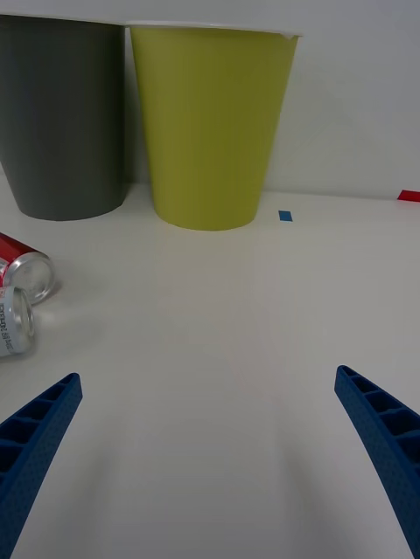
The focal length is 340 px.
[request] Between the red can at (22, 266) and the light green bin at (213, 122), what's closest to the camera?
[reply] the red can
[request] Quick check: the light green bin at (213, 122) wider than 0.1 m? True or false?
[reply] true
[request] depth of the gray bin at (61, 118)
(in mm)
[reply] around 390 mm
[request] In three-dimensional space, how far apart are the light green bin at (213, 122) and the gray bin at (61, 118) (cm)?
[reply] around 17 cm
